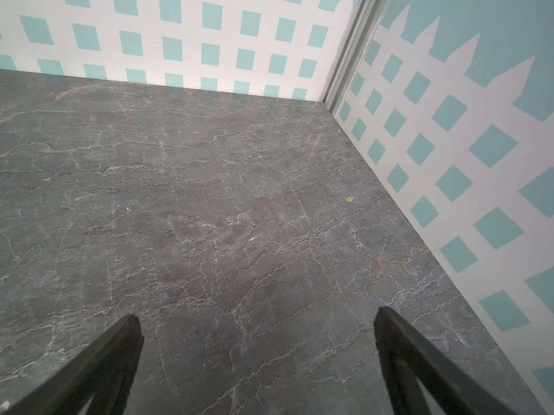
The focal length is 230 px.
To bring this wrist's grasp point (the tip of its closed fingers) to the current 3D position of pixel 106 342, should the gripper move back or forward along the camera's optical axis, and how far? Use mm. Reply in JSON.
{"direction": "back", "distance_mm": 28}

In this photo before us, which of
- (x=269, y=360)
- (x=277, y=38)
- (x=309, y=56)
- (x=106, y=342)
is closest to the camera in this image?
(x=106, y=342)

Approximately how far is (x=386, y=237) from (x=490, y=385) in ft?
0.421

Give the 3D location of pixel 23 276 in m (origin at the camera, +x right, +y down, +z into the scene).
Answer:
(-0.179, 0.046, 0.147)

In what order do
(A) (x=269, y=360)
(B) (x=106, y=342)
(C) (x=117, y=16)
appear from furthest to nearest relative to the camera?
(C) (x=117, y=16)
(A) (x=269, y=360)
(B) (x=106, y=342)

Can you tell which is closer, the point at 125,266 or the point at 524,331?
the point at 125,266

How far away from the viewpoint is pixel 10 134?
215mm

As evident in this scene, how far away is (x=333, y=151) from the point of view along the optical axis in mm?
360

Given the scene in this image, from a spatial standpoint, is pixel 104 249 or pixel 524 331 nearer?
pixel 104 249

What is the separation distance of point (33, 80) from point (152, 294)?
0.345 metres

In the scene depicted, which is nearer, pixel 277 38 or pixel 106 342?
pixel 106 342

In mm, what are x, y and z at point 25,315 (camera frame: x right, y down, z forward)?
(-163, 65, 135)

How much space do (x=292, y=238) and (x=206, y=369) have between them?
126 millimetres

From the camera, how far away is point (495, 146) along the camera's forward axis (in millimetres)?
254

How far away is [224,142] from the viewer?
0.303 metres

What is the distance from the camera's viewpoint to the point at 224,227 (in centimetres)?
22.0

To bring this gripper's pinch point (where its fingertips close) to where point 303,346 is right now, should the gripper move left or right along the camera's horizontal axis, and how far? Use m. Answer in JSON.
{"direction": "right", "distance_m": 0.024}

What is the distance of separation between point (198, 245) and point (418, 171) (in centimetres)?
29.6

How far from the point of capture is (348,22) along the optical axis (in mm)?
409

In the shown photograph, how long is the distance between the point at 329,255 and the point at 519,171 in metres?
0.188

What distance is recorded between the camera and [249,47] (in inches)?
15.44

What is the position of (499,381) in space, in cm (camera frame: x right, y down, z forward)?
(17.2, 12.7, 20.4)

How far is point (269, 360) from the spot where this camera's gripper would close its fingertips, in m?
0.084

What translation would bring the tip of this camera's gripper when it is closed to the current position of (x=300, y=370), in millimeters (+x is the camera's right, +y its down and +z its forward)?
(20, 56, 70)

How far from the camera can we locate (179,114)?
0.317 metres

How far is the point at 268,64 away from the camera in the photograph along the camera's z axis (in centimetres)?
42.2

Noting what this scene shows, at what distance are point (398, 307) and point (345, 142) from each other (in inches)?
9.71
